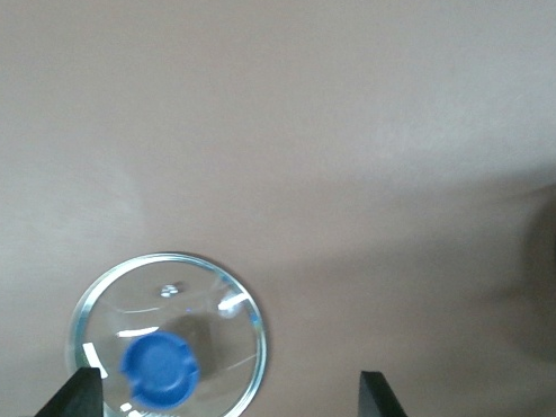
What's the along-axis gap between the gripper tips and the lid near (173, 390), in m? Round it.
0.17 m.

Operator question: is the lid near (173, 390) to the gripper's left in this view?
Yes.

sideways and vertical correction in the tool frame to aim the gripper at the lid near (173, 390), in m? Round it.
Left 0.06 m, then down 0.08 m.

